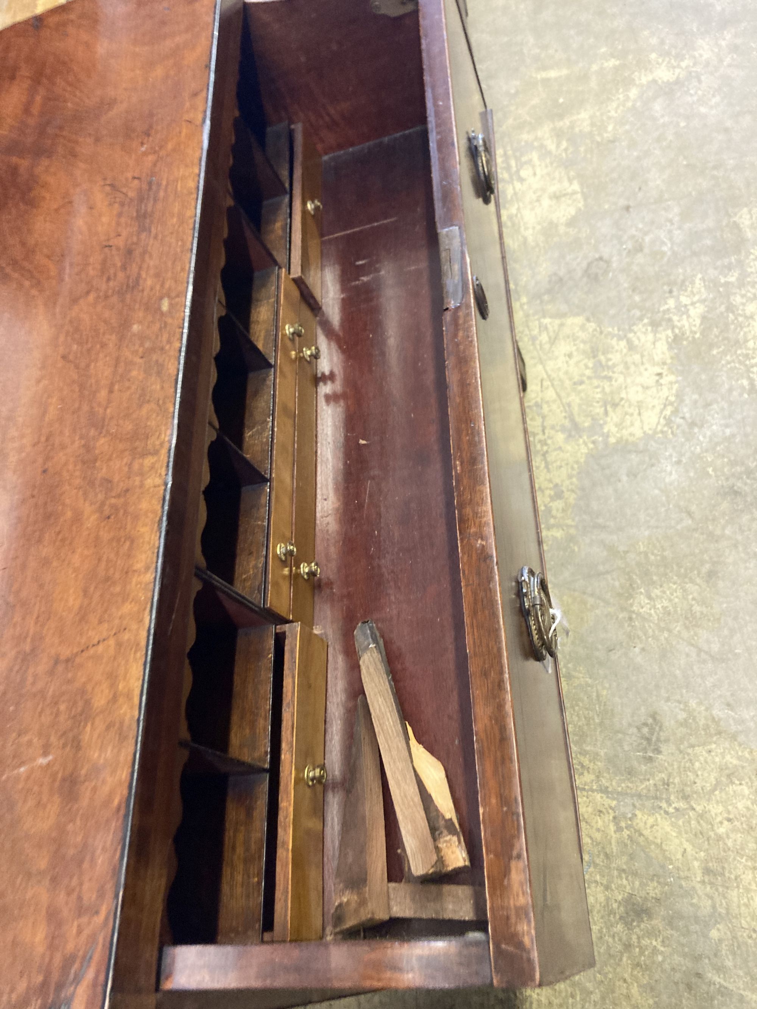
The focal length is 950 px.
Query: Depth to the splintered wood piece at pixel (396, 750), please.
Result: About 70.6 centimeters
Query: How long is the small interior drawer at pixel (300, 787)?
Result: About 23.1 centimeters
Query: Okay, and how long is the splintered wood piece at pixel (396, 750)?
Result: About 19.3 centimeters
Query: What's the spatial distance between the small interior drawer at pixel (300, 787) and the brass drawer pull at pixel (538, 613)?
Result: About 21.5 centimeters
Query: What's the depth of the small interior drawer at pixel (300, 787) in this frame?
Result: About 69.3 centimeters
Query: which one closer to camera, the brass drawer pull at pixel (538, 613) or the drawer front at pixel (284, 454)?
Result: The brass drawer pull
